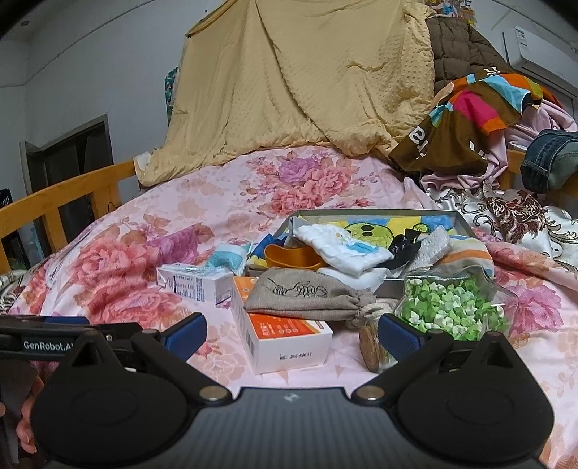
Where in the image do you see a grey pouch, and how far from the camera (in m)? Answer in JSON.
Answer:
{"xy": [307, 296], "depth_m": 0.289}

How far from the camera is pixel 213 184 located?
764 millimetres

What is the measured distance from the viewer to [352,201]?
0.679m

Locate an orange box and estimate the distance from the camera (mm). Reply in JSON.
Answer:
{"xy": [285, 339], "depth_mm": 235}

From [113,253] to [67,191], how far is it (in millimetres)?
346

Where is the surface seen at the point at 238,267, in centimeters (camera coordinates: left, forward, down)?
(8.0, 38.8, 2.5)

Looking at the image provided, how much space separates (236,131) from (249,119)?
2.92 inches

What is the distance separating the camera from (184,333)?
4.09 inches

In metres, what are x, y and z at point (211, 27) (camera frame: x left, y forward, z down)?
(0.439, 1.018, -1.203)

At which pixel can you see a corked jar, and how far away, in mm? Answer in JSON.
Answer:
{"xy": [371, 349], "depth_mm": 238}

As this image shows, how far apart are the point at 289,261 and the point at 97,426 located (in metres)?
0.360

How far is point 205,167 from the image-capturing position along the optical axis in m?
0.851

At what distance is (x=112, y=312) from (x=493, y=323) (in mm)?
452

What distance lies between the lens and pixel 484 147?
520 mm

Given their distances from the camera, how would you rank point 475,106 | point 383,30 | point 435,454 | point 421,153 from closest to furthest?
point 435,454 → point 475,106 → point 421,153 → point 383,30

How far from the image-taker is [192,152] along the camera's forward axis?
99.4 cm

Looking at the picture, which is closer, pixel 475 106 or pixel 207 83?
pixel 475 106

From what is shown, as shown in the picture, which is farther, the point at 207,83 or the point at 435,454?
the point at 207,83

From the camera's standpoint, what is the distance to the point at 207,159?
902 mm

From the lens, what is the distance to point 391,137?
80.4cm
